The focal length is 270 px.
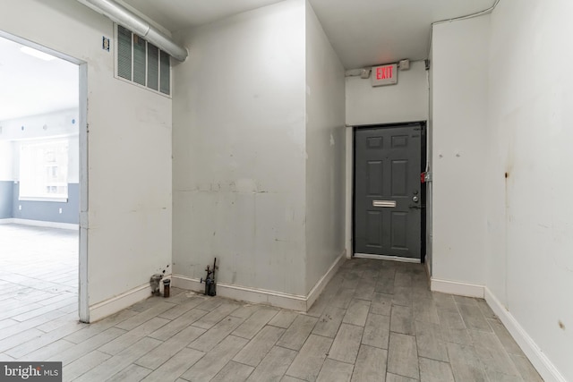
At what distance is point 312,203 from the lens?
2.80 m

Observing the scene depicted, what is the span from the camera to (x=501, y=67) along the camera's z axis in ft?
8.17

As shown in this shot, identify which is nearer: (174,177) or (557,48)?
(557,48)

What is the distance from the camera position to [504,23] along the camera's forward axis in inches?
96.1

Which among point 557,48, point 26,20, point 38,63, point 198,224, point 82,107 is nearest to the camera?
point 557,48

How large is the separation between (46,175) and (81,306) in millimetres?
7777

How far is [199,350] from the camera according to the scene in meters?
1.96

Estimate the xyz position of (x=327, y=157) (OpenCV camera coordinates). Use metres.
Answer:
(0.51, -0.41, 3.39)

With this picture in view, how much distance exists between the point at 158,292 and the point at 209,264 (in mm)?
614

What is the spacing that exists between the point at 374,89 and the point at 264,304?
3.56 meters

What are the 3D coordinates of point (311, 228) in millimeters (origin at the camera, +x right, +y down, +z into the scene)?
(252, 384, 2770)

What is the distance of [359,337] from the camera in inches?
84.0

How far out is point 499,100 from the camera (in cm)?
255

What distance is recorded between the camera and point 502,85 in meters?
2.47

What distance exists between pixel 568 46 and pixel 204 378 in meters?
2.89

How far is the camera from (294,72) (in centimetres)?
260

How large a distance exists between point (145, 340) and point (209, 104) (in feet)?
7.58

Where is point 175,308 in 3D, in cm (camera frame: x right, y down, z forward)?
(-109, 114, 265)

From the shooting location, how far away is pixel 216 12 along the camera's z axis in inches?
110

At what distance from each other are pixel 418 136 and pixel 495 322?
8.86 feet

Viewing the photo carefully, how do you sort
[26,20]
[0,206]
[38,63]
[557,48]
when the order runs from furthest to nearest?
[0,206]
[38,63]
[26,20]
[557,48]

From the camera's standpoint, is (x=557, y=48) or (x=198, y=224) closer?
(x=557, y=48)

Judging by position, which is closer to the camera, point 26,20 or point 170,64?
point 26,20
